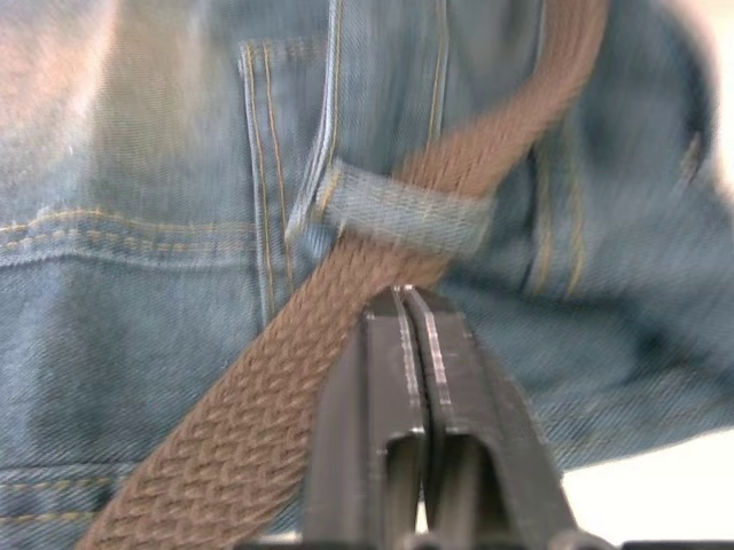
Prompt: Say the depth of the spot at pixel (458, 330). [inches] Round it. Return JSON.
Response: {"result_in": 3}

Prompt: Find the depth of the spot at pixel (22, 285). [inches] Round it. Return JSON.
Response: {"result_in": 4}

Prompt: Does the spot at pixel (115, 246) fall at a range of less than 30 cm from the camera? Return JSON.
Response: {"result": true}

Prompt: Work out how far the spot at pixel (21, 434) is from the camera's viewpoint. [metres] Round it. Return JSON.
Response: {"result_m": 0.09}

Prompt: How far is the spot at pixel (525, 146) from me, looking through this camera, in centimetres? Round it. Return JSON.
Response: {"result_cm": 12}

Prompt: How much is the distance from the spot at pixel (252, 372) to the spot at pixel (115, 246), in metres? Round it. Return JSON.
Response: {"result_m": 0.06}

